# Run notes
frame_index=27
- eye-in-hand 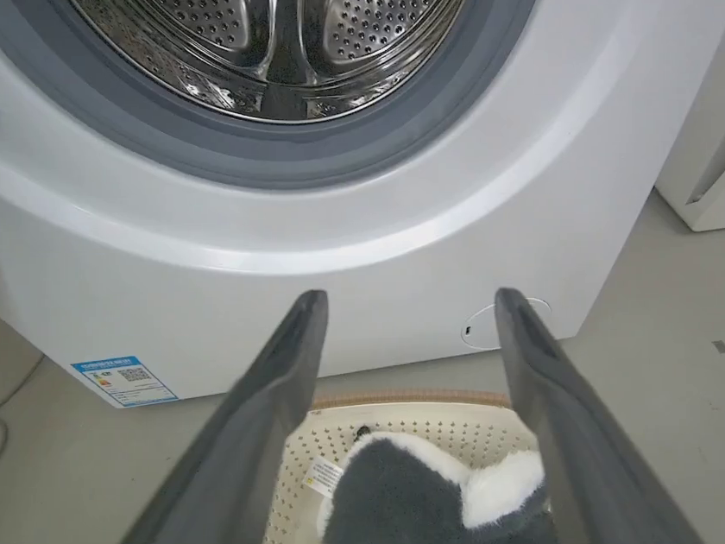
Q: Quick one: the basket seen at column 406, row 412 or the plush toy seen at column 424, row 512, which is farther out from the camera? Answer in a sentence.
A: It would be the basket.
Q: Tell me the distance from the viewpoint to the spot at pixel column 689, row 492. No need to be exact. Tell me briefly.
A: 43 cm, roughly.
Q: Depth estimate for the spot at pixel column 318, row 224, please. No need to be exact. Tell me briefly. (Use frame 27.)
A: About 39 cm.
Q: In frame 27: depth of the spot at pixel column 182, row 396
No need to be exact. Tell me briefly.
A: Maybe 56 cm.
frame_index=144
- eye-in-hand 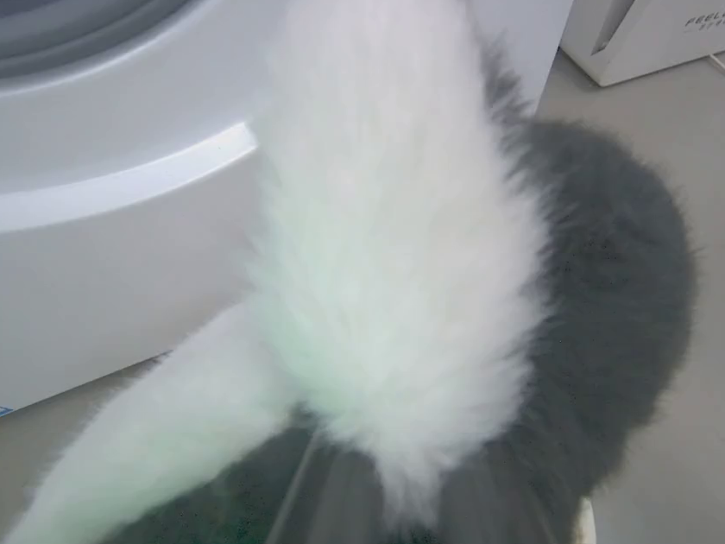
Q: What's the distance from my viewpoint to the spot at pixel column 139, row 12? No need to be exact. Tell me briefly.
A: Depth: 22 cm.
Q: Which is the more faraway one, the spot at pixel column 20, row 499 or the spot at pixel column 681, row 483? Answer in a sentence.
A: I'd go with the spot at pixel column 20, row 499.
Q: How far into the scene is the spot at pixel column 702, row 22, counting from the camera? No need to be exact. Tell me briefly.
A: Depth: 57 cm.
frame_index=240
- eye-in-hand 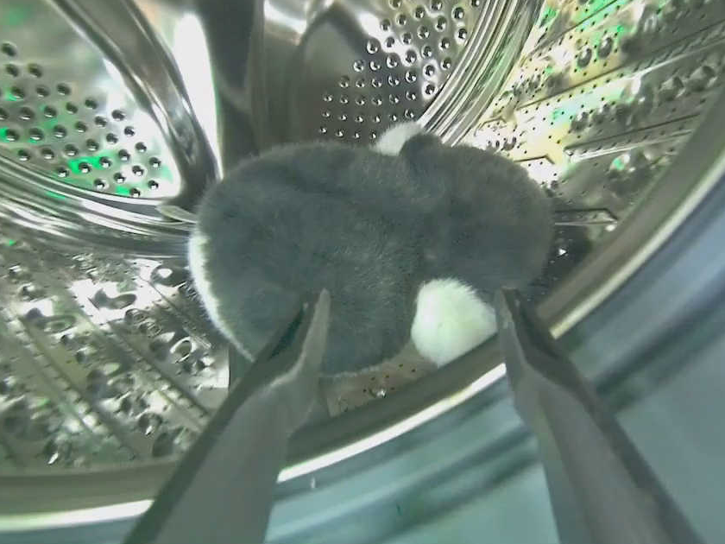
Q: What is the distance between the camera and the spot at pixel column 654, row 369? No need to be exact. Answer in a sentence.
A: It's about 11 cm away.
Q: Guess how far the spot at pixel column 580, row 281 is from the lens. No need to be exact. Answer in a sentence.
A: The spot at pixel column 580, row 281 sits about 14 cm away.
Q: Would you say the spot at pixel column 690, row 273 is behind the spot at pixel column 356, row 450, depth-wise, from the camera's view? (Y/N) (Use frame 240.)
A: N
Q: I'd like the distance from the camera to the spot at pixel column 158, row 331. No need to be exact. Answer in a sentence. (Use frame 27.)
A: The spot at pixel column 158, row 331 sits about 46 cm away.
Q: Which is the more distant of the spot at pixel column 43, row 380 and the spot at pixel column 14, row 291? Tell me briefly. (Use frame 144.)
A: The spot at pixel column 43, row 380.
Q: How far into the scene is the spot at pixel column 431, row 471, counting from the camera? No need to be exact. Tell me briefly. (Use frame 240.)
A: Looks like 14 cm.
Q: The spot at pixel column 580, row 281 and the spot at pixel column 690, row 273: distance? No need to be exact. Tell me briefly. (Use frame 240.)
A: Somewhere around 4 cm.
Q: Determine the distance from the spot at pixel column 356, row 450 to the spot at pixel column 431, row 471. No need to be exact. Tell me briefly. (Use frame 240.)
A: Somewhere around 3 cm.
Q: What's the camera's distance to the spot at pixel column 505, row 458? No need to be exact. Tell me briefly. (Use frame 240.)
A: Estimated at 13 cm.
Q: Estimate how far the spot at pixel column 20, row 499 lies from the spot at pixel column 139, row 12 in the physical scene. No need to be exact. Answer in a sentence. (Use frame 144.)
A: That's roughly 45 cm.
